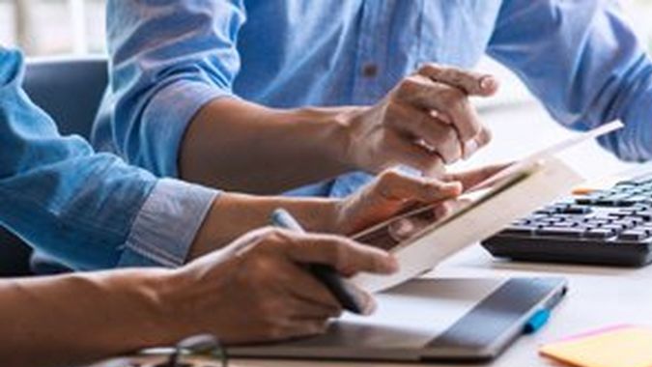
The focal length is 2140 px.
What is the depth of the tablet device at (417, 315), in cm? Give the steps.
Opposite edges: (228, 351), (565, 279)
Real span: about 23.2 cm
Span in the image = sqrt((565 - 228)^2 + (351 - 279)^2) = 345 px
Depth = focal length * real span / span in the image = 2140 * 23.2 / 345 = 143.9 cm
